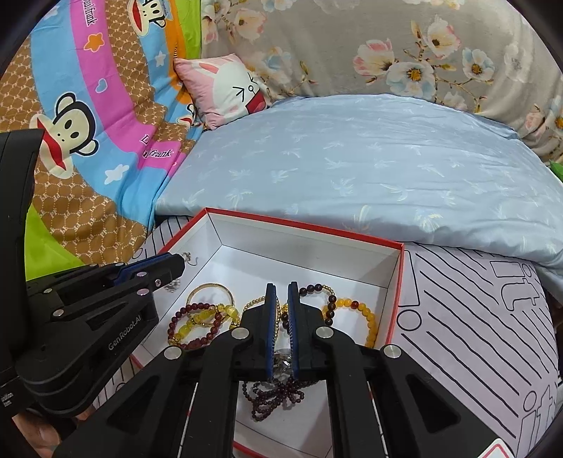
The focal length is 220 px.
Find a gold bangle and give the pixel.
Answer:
[210,294]

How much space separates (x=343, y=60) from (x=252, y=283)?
931 mm

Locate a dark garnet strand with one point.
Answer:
(274,398)

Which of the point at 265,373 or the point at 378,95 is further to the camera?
the point at 378,95

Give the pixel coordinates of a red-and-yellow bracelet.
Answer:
(197, 324)

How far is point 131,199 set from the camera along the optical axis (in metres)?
0.366

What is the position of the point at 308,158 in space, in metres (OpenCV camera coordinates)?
(0.047, -0.143, 0.379)

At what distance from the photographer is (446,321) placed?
0.521 feet

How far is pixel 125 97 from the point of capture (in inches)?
15.14

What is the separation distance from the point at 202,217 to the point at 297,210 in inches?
4.72

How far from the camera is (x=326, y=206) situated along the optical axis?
0.268m

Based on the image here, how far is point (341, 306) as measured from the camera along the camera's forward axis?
0.657ft

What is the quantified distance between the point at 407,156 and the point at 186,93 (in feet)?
2.590

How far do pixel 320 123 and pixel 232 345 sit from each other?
61.4 cm

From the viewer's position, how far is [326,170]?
33.9 centimetres

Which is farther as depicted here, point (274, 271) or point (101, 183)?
point (101, 183)

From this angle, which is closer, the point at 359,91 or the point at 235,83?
the point at 235,83

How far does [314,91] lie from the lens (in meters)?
0.822

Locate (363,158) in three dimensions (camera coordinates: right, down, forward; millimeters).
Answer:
(146, -142, 357)

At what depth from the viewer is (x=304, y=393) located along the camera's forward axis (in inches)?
5.44
